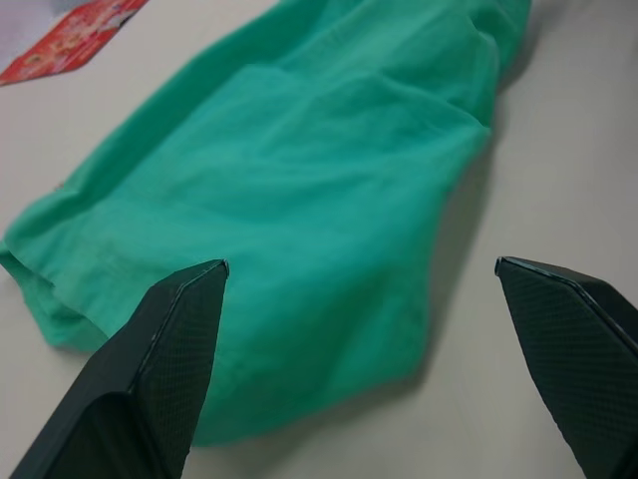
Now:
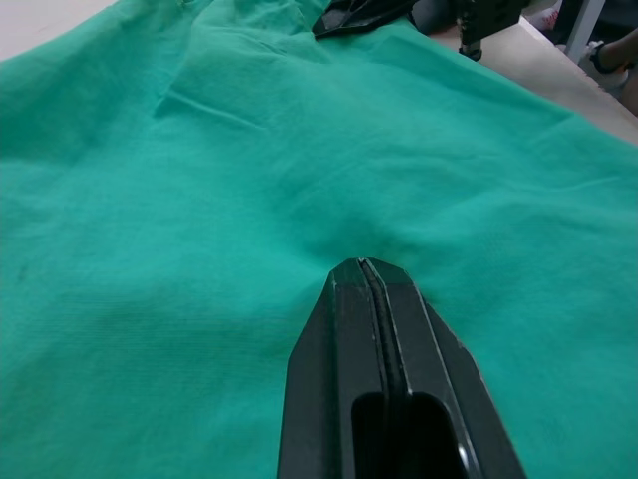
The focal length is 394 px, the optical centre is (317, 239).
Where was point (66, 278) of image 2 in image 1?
[397, 160]
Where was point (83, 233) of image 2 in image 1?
[388, 139]
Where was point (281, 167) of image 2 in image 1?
[483, 79]
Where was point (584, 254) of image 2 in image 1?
out of view
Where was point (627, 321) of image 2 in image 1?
out of view
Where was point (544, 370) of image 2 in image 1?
out of view
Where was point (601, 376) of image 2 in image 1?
out of view
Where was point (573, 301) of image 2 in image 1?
out of view
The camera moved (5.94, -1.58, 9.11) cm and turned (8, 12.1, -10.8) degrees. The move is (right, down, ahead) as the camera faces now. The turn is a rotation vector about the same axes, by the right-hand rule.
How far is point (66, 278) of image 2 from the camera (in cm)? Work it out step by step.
Same point in image 1: (397, 160)
Lens distortion: small
Without the rotation = (397, 160) rotated by (-8, -12.1, 10.8) degrees = (320, 225)
Disparity in x = 320 - 66 = 254 px
Pixels from centre = 320 - 317 = 3 px
Depth = (focal length * move right - pixels from centre * move ahead) / disparity = (394 * 5.94 - 3 * 9.11) / 254 = (2340.36 - 27.33) / 254 = 2313.03 / 254 = 9.1 cm
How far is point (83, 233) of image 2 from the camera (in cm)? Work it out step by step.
Same point in image 1: (388, 139)
Lens distortion: small
Without the rotation = (388, 139) rotated by (-8, -12.1, 10.8) degrees = (315, 204)
Disparity in x = 315 - 83 = 232 px
Pixels from centre = 315 - 317 = -2 px
Depth = (focal length * move right - pixels from centre * move ahead) / disparity = (394 * 5.94 - (-2) * 9.11) / 232 = (2340.36 - (-18.22)) / 232 = 2358.58 / 232 = 10.2 cm
